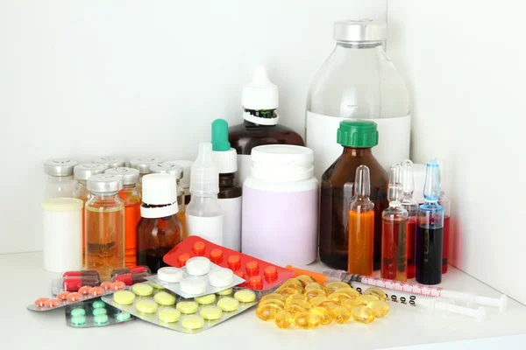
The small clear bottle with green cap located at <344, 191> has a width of 4.6 centimeters.
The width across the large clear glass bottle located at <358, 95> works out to 7.4 centimeters.
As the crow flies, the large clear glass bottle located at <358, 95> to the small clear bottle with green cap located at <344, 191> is 8.3 centimeters.
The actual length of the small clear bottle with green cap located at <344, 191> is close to 10.3 centimeters.
